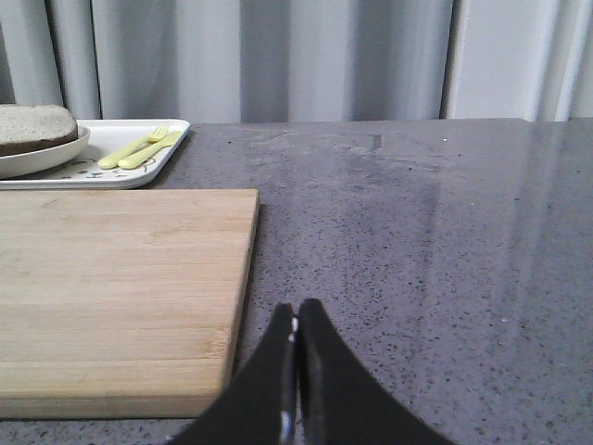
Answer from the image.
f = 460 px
the point at (134, 204)-the point at (547, 288) closer to camera = point at (547, 288)
est. distance the point at (534, 296) to the point at (513, 336) (cm) = 4.8
nearer of the point at (479, 207) and the point at (534, 296) = point at (534, 296)
